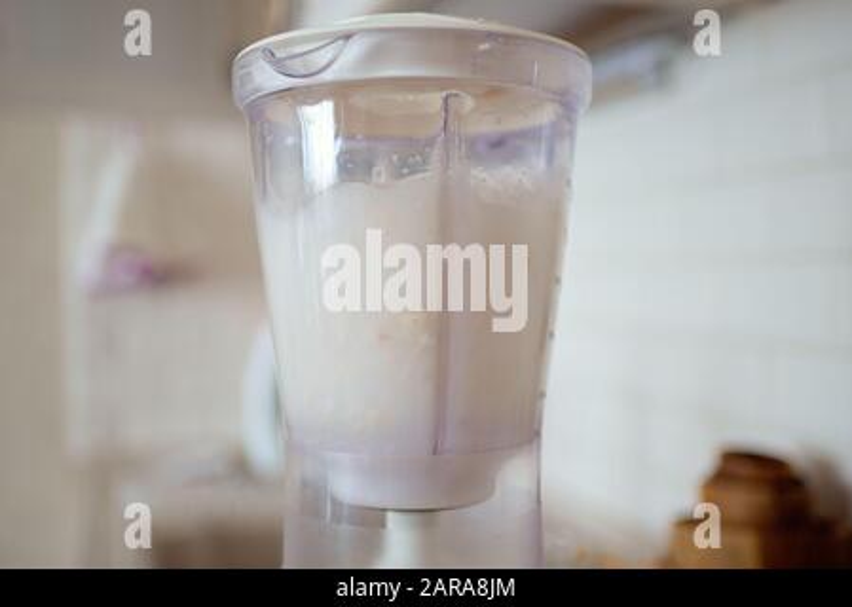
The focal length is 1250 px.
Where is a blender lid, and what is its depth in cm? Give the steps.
Location: (408, 55)
Opposite edges: (234, 59), (587, 59)
Size in pixels = 587 - 234 = 353 px
Physical size: about 14.9 cm
Depth = focal length * physical size / size in pixels = 1250 * 14.9 / 353 = 52.8 cm
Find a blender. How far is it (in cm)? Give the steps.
Location: (412, 279)
Opposite edges: (412, 14), (412, 564)
Size in pixels = 564 - 14 = 550 px
Physical size: about 23.6 cm
Depth = focal length * physical size / size in pixels = 1250 * 23.6 / 550 = 53.6 cm
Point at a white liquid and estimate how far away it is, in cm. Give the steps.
Location: (410, 351)
Opposite edges: (395, 503), (429, 177)
Size in pixels = sqrt((429 - 395)^2 + (503 - 177)^2) = 328 px
Physical size: about 14.0 cm
Depth = focal length * physical size / size in pixels = 1250 * 14.0 / 328 = 53.4 cm
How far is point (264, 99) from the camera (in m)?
0.55
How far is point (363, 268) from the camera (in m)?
0.53
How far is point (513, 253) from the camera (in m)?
0.54
